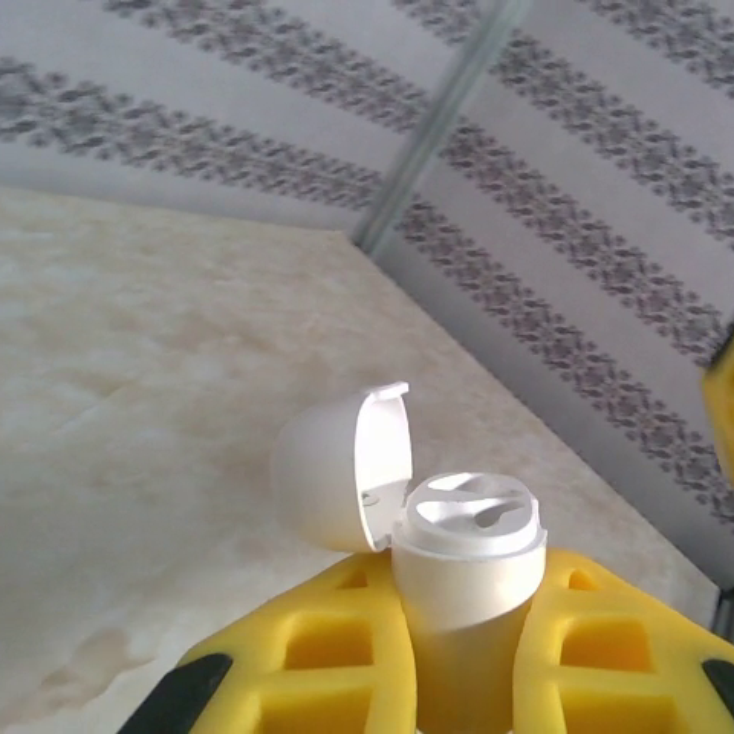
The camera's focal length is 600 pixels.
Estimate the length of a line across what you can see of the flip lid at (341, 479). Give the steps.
Real size ~ 2.1 cm
Endpoints: (338, 399), (345, 550)
Size in the image = sqrt((345 - 338)**2 + (550 - 399)**2) = 151 px
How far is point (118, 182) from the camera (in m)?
0.607
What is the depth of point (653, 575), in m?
0.636
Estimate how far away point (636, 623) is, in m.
0.071
